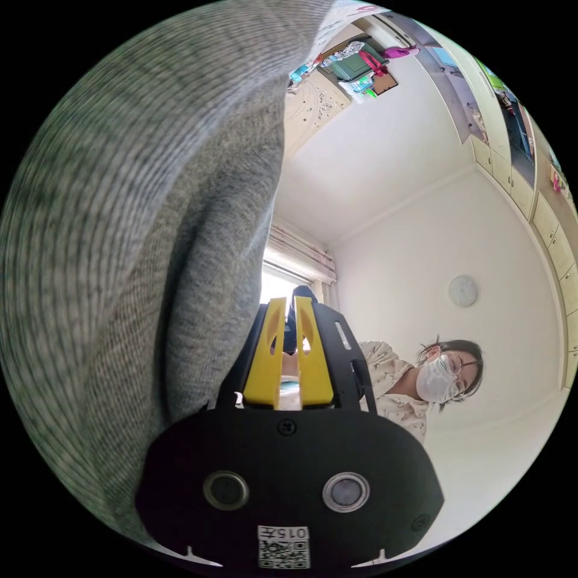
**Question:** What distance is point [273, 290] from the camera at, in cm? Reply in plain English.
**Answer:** Its depth is about 256 cm.

